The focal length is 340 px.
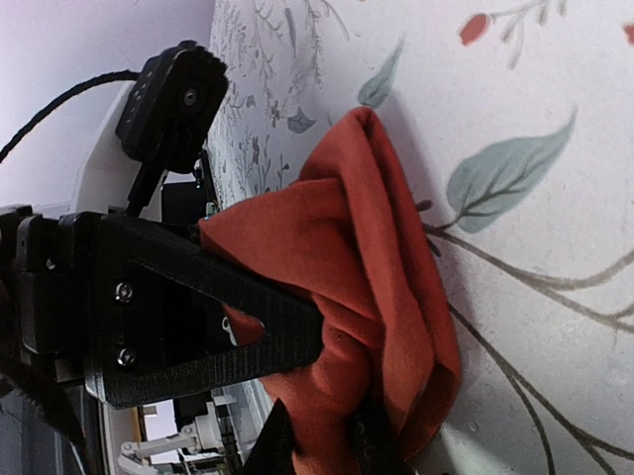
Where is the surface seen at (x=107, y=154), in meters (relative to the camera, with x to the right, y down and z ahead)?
(-0.087, -0.033, 0.118)

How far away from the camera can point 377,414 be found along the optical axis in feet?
0.25

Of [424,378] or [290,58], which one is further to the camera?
[290,58]

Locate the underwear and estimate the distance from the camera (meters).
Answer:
[368,257], 0.076 meters

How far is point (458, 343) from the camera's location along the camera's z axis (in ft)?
0.22

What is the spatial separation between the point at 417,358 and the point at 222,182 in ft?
1.05

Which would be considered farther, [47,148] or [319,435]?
[47,148]

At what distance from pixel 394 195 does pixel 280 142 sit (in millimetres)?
98

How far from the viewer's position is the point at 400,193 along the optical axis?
0.256ft

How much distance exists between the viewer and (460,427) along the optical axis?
6.5 centimetres

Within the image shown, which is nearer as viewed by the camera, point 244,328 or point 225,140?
point 244,328

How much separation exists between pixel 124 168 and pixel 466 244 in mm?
129

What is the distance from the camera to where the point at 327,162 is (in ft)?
0.28

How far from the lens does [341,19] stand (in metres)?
0.10

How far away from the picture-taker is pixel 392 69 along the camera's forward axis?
0.254ft

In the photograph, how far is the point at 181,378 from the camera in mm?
90

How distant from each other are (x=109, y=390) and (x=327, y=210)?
0.09m

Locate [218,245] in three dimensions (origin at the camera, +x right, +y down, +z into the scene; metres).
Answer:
(-0.028, 0.003, 0.092)
